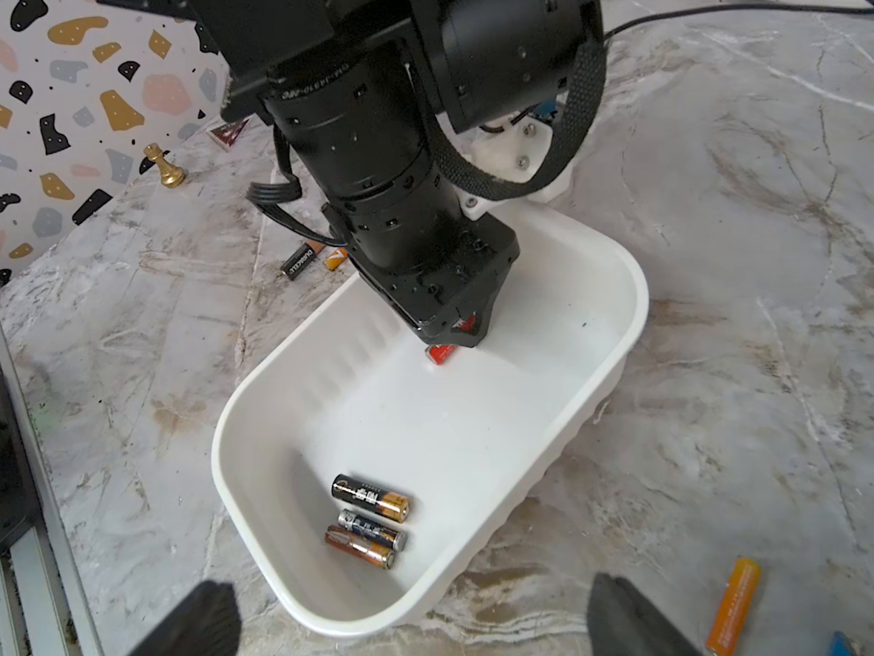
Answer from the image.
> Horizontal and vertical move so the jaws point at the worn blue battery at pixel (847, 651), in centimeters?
right 17.7 cm, then down 11.7 cm
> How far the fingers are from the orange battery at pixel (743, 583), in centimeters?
about 20.8 cm
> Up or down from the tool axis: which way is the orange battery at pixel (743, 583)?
down
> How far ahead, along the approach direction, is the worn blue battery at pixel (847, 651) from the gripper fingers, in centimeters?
about 6.5 cm
